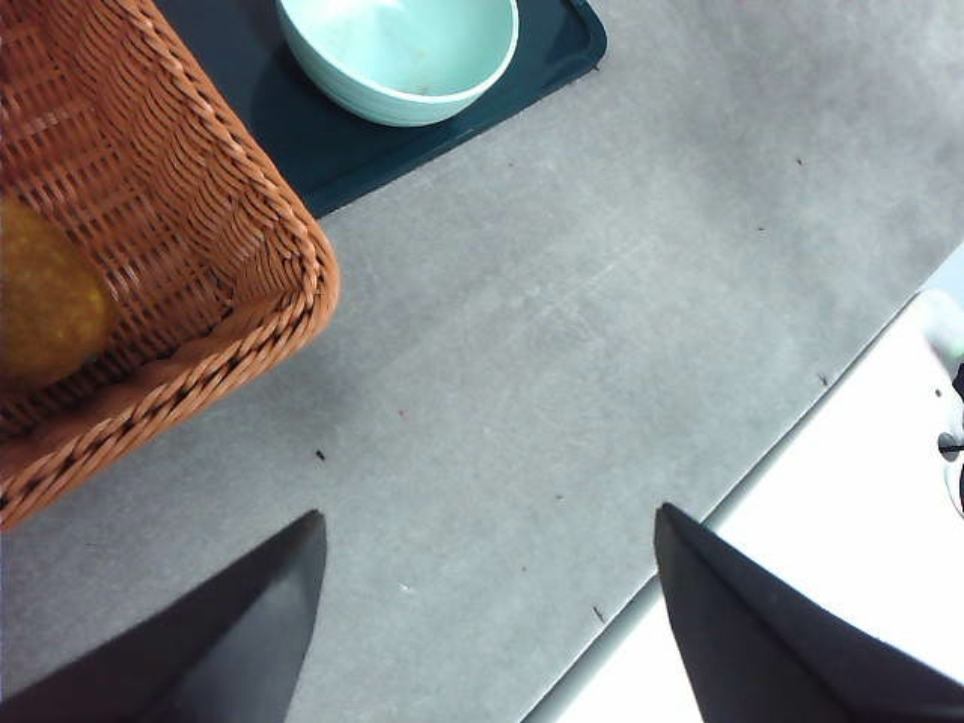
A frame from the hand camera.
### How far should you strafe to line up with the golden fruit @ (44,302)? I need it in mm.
left 156

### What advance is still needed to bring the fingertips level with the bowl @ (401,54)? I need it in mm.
315

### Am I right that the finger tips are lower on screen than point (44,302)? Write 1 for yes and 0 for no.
1

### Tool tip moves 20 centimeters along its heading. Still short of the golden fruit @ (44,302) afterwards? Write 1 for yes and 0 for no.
0

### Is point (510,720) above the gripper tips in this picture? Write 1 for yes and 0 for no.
0

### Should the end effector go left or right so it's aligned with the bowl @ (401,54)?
left

